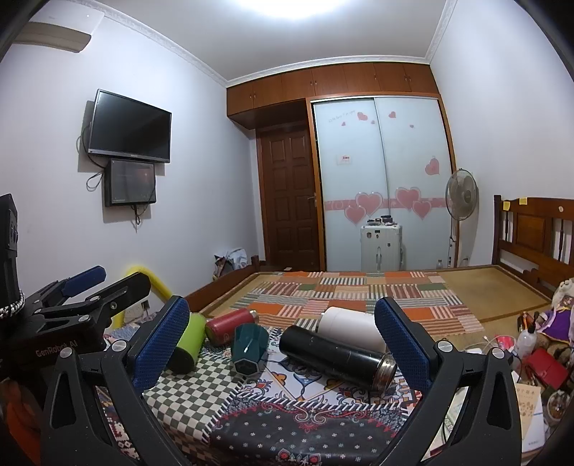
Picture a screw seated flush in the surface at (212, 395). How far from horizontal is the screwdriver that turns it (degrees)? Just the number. 90
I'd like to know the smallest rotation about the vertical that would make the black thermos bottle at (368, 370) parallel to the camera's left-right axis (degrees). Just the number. 42
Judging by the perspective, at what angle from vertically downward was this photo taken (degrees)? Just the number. 85
